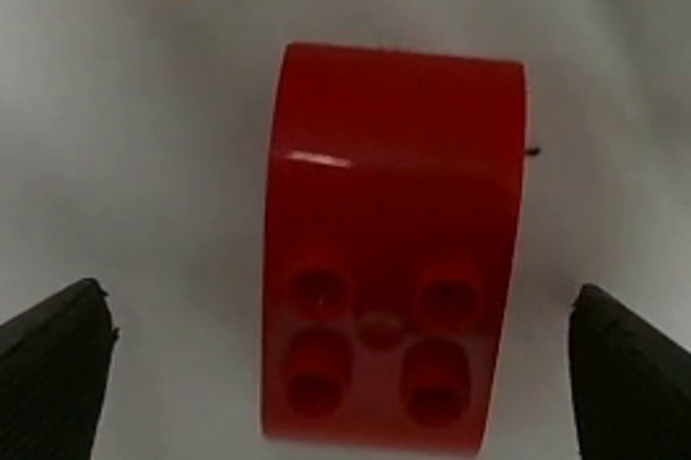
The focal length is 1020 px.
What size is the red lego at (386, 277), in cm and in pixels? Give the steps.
Actual span ≈ 5.5 cm
Opposite edges: (372, 446), (406, 52)
Span in pixels = √((406 - 372)² + (446 - 52)²) = 395 px
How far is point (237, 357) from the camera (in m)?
0.160
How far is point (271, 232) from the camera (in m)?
0.127
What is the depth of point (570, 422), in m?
0.163
